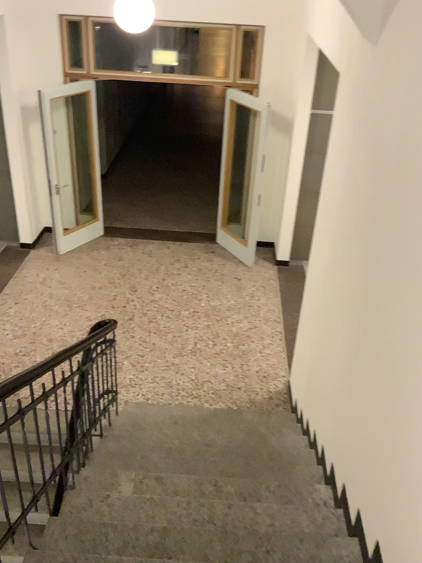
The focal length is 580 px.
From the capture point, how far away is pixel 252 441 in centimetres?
427

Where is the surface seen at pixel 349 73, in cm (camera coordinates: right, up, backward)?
(88, 133, -373)

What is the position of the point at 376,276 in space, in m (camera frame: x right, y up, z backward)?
(0.82, 0.03, -2.86)

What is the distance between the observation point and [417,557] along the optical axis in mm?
2048

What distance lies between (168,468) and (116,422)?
0.98m

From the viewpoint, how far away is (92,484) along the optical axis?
3365 mm

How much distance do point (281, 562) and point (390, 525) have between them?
1.72 feet

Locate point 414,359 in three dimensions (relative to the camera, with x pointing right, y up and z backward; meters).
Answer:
(0.79, -0.31, -2.24)

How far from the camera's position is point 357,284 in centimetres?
321

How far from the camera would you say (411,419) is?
7.28 feet

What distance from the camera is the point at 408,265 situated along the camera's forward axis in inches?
94.4

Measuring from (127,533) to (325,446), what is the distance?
4.84 ft

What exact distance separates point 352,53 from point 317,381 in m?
2.20

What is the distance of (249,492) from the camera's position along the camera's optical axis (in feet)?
11.0

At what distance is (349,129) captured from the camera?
3703 millimetres

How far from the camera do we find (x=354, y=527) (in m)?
2.91
